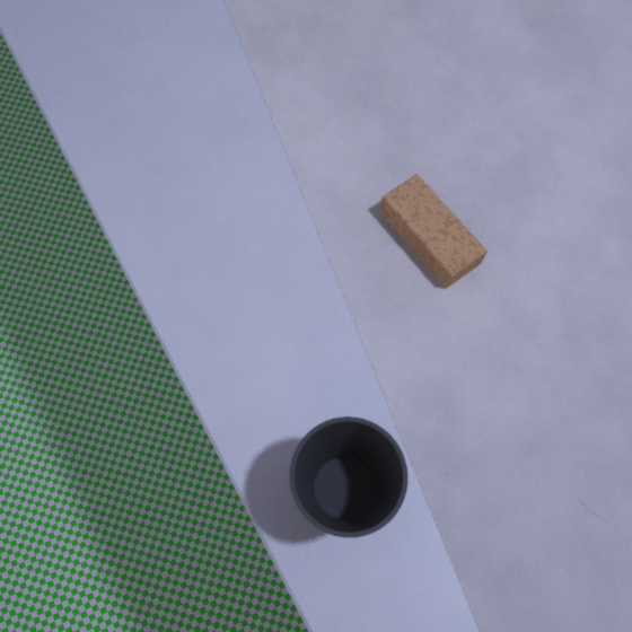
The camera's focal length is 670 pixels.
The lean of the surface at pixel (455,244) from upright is 90 deg.
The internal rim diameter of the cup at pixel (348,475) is 5.0 cm.
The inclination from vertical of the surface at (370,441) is 9 deg.
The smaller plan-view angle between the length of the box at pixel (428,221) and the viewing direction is 36 deg.
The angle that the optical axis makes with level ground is 70 deg.
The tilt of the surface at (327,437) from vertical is 8 deg.
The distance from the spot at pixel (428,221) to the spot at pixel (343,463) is 15.1 cm.
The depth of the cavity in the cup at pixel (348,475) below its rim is 5.7 cm.
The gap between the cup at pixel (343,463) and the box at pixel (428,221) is 11.2 cm.
